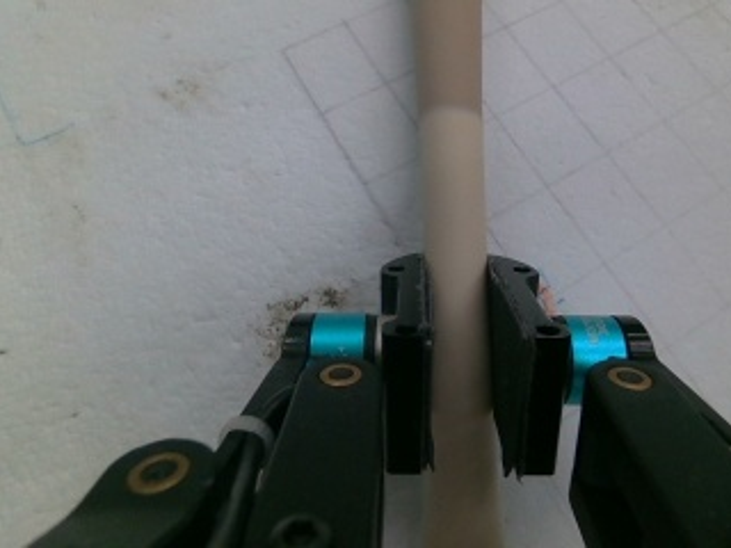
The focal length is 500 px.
Which is closest to the camera between the spot at (186,268) and the handle seen at (453,172)? handle seen at (453,172)
What distance is there between the spot at (432,199) and the handle seen at (453,172) in cm? 0.7
What distance is the spot at (209,87) from the camera at in cm? 13.9
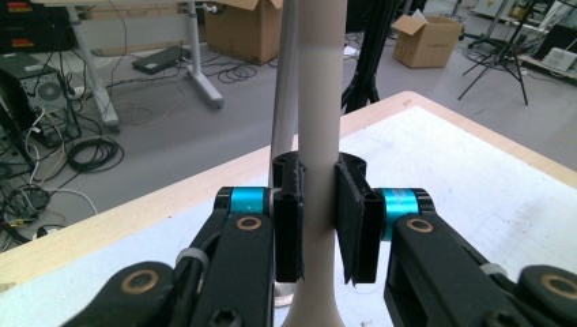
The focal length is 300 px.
Which is closest to the camera between the spot at (80,120) and the spot at (427,60)? spot at (80,120)
What distance is there between the spot at (553,120) and the pale spatula handle seen at (320,136) in cm? 281.7
What distance is the pale spatula handle seen at (320,136) from the camera at in cm? 9.5
